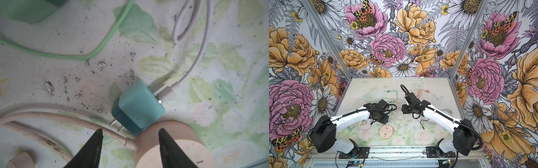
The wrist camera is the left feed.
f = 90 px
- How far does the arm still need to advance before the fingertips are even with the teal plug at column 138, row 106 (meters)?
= 0.013
